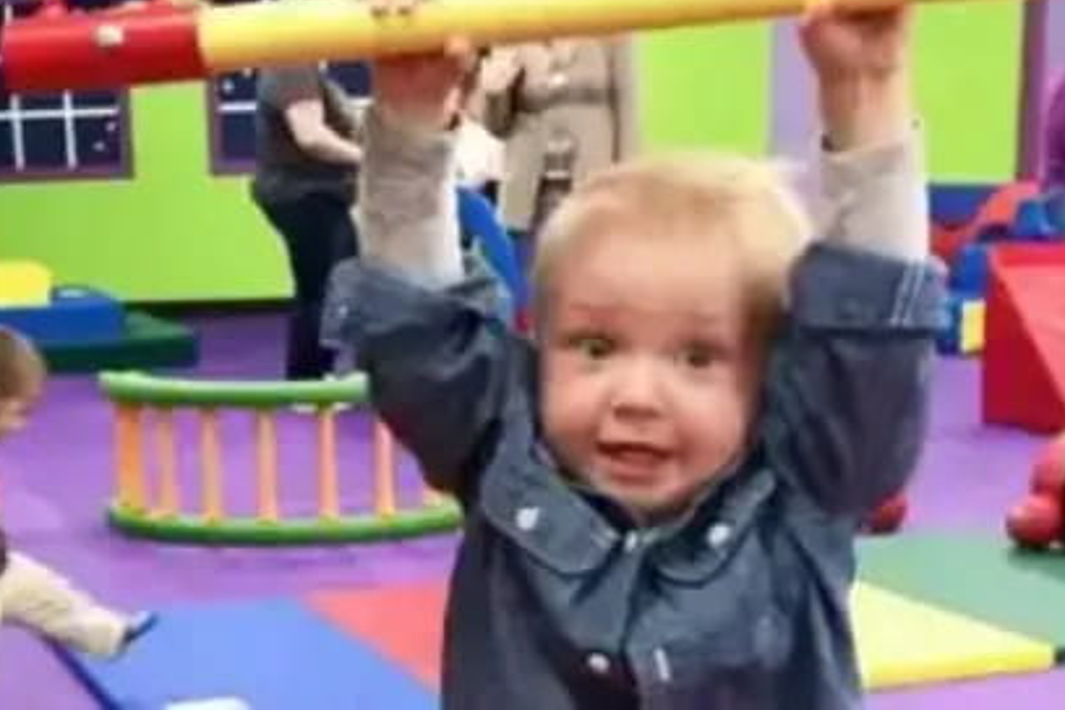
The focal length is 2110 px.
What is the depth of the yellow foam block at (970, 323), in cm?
713.3
